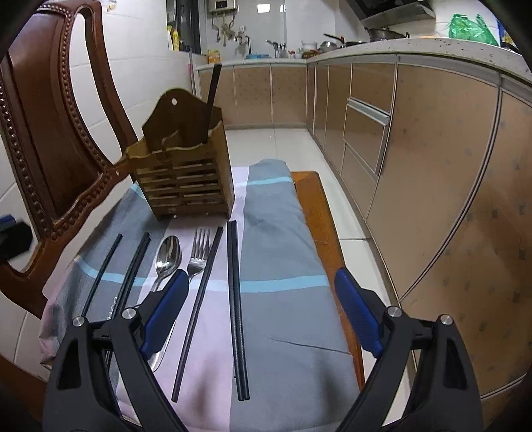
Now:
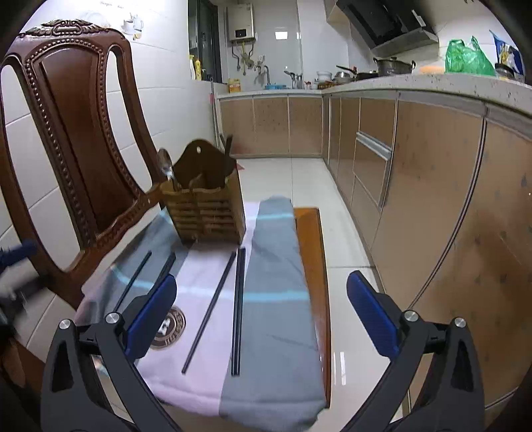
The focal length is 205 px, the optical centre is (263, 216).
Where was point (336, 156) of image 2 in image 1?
[323, 125]
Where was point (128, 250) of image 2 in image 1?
[95, 235]
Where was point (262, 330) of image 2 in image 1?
[272, 332]
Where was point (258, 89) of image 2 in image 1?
[239, 59]
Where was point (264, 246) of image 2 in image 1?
[260, 216]
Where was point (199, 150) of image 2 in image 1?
[174, 101]
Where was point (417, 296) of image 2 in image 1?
[423, 271]
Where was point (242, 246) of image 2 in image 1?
[231, 219]
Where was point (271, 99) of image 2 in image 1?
[253, 68]
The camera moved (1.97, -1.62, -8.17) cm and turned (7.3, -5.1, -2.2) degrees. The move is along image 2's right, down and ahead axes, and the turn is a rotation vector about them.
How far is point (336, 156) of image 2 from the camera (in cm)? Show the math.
In image 1: (323, 125)
Lens distortion: too large to triangulate
Depth ≈ 150.7 cm
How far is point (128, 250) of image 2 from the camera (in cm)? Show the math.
In image 1: (95, 235)
Lens distortion: too large to triangulate
Depth ≈ 38.3 cm
